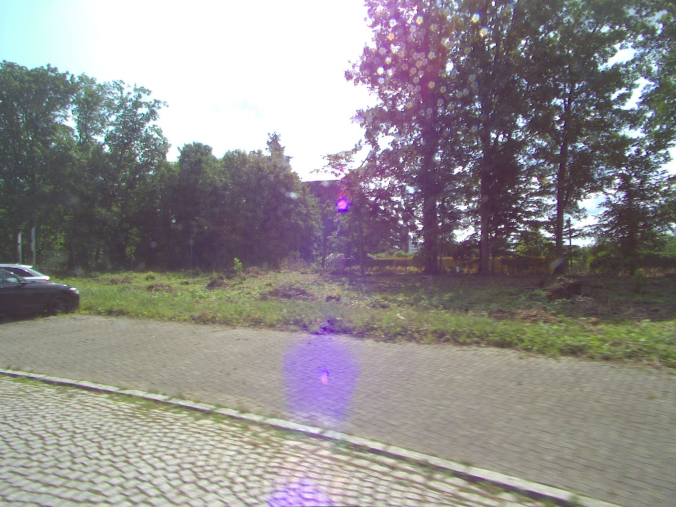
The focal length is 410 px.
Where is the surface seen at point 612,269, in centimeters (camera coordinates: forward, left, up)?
(3708, -2418, -138)

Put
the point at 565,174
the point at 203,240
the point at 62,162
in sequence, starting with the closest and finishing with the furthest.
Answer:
the point at 565,174
the point at 62,162
the point at 203,240

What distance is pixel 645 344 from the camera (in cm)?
687

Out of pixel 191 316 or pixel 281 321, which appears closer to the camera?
pixel 281 321

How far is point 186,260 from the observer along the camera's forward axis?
57.2 m

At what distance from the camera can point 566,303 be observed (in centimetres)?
1428

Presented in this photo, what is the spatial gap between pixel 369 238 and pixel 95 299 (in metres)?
31.2

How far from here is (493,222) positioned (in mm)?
36110

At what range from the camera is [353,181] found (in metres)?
38.7

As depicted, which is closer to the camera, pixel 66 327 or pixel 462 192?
pixel 66 327

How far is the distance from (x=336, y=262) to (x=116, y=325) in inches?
1284

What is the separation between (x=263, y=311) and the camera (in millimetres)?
10778

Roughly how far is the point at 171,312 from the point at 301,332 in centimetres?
453

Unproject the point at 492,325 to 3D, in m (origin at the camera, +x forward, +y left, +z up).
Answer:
(8.57, -3.16, -1.43)

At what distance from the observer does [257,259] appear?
176ft

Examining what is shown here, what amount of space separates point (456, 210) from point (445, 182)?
321 centimetres

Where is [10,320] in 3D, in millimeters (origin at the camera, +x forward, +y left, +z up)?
(10701, 8610, -1694)

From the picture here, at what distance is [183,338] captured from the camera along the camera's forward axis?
8.48 m

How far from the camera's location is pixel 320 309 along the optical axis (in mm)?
11059

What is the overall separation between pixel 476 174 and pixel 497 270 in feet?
29.9

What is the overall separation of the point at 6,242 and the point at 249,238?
1322 inches

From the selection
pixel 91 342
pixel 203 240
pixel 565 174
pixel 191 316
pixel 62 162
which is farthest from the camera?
pixel 203 240

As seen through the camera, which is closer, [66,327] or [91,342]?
[91,342]
